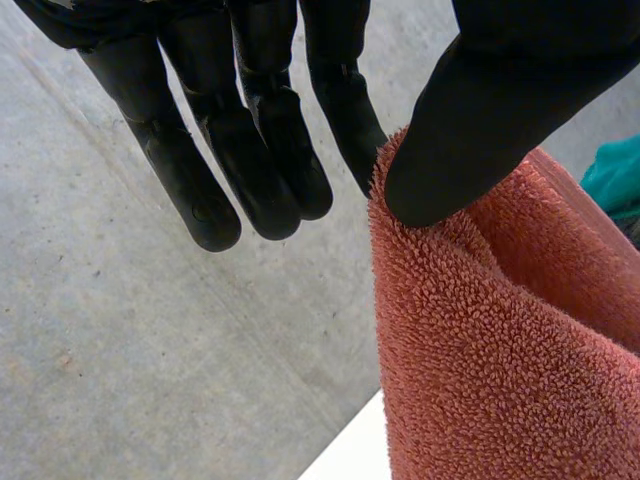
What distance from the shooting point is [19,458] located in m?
0.573

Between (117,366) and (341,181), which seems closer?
(117,366)

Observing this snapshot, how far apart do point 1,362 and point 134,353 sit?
183 millimetres

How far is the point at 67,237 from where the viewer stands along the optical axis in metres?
0.639

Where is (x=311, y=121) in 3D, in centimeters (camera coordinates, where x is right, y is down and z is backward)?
(-2.0, -25.1, -80.9)

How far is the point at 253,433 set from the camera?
67.5 centimetres

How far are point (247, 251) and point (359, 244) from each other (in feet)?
0.737

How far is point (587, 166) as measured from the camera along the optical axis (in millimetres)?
1036

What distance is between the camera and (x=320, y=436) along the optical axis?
2.323 feet

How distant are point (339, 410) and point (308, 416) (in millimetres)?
60

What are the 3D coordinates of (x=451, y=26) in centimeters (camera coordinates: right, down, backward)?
(32.6, -54.3, -97.4)

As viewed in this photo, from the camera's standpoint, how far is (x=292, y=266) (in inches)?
29.35

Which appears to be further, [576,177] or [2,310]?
[576,177]

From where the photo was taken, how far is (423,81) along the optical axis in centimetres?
91.7

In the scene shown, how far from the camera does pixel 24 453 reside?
0.575 metres

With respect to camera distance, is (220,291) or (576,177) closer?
(220,291)

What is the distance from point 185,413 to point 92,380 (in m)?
0.155

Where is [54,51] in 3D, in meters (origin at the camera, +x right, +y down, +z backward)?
(-0.467, -0.336, -0.682)

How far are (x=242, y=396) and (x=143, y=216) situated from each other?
357 mm

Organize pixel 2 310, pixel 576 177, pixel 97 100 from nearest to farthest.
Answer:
1. pixel 2 310
2. pixel 97 100
3. pixel 576 177

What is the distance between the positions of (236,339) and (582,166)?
0.981m

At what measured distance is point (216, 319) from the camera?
2.257 ft

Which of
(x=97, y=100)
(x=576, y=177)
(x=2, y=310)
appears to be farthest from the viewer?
(x=576, y=177)
